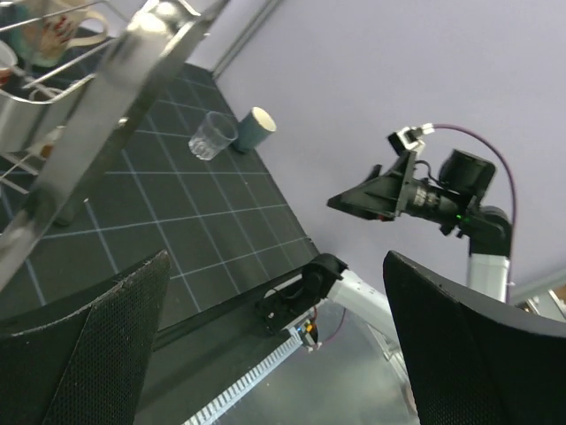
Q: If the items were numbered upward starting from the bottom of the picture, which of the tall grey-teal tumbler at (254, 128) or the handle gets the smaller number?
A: The tall grey-teal tumbler.
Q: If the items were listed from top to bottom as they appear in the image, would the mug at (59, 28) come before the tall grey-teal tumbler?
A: Yes.
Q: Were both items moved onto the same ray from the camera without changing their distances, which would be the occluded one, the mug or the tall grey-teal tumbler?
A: The tall grey-teal tumbler.
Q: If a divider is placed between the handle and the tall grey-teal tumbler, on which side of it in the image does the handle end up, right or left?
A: Left.
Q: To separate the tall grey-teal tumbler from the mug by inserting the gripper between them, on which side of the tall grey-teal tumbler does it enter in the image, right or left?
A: Left.
